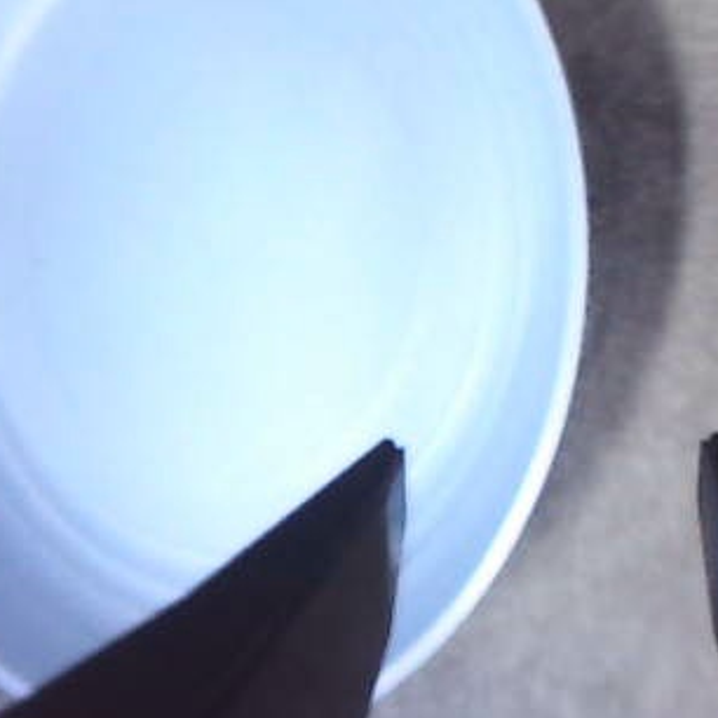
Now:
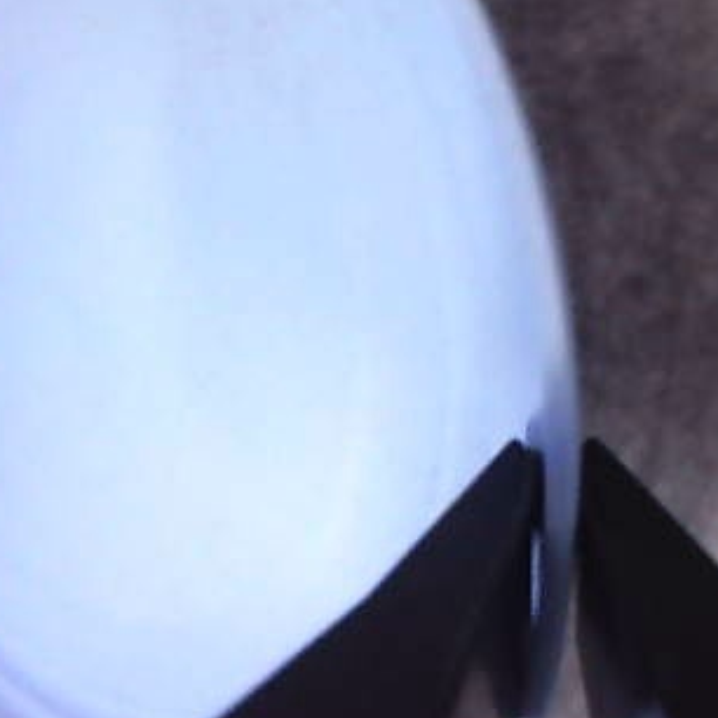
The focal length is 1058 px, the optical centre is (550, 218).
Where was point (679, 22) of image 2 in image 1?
[618, 33]
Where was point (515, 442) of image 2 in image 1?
moved
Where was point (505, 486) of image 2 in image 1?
on the gripper
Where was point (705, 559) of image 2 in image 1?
on the gripper
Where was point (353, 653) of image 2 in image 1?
on the gripper
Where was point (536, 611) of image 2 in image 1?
on the gripper
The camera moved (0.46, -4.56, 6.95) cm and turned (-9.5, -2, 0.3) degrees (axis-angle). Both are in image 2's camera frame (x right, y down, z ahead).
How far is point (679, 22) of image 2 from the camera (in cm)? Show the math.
Same point in image 1: (618, 33)
Lens distortion: small
Corrected for the turn = (618, 33) rotated by (9.5, 2, -0.3) degrees = (658, -156)
Shift in y = -156 − 22 = -178 px
Pixels from centre = -156 − 218 = -374 px
Depth = (focal length × move down − pixels from centre × move ahead) / shift = (1058 × (-4.56) − (-374) × 6.95) / (-178) = (-4824.48 − (-2599.3)) / (-178) = -2225.18 / (-178) = 12.5 cm
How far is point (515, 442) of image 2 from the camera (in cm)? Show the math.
Same point in image 1: it moved, so can't triangulate
Depth by eye ≈ 12.4 cm
